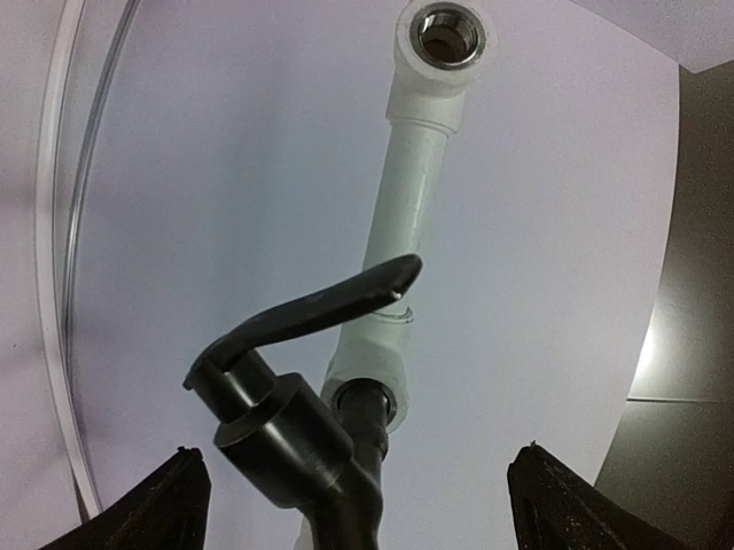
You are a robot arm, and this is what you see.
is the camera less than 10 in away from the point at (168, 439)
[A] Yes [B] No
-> B
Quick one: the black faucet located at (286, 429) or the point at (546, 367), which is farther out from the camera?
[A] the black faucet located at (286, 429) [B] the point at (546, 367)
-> B
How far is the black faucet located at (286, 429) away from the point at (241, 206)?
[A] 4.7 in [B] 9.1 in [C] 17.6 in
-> C
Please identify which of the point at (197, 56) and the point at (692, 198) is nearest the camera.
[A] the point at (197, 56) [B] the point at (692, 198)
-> A
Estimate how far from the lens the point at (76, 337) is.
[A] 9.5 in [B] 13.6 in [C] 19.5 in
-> C
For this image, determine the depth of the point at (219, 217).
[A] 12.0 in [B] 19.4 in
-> B
